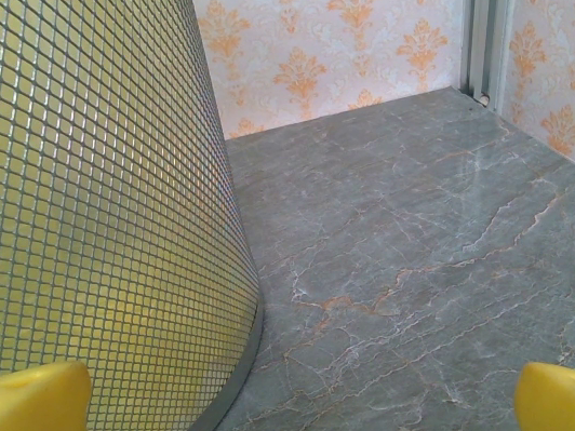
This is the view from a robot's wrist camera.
I need to know: is the bin at (93,185) over 3 in from the camera? (yes/no)
Answer:
Yes
Depth reading at pixel (516,188)?
Answer:
Approximately 11.6 in.
Answer this for the image: pixel (309,177) closer to the camera than pixel (364,279)? (yes/no)
Answer:
No
What's the 3D distance the bin at (93,185) to pixel (364,279)?
Answer:
Looks like 6.7 in.
How much distance separates the camera from pixel (339,109)?
Answer:
19.7 in from the camera.
In terms of distance from the camera, by what margin does pixel (103,340) exceed pixel (106,16)?
Answer:
Around 0.9 in, I think.
